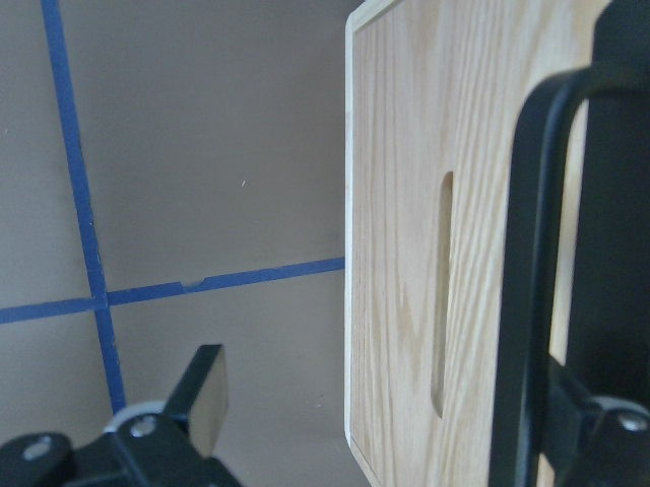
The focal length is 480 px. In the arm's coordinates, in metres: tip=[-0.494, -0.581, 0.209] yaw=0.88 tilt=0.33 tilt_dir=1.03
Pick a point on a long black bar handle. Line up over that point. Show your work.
Long black bar handle: pixel (535, 304)
Where the gripper would land: (266, 253)
Gap right in the picture ≈ 0.028 m
Gap up in the picture ≈ 0.027 m (measured in the arm's xy plane; from this camera angle, the point appears below the landing spot)
Picture right, in the arm's axes = (cos(yaw), sin(yaw)) = (cos(0.88), sin(0.88)) = (0.637, 0.771)
Picture up, in the arm's axes = (-sin(yaw), cos(yaw)) = (-0.771, 0.637)
Move = gap right · picture right + gap up · picture up = 0.028 · (0.637, 0.771) + 0.027 · (-0.771, 0.637) = (-0.003, 0.039) m
New position = tip + move = (-0.494, -0.581) + (-0.003, 0.039) = (-0.497, -0.542) m
Distance to move = √((-0.003)² + 0.039²) = 0.039 m
Lined up to begin with (within 0.02 m)? 0.039 ≥ 0.02, so no
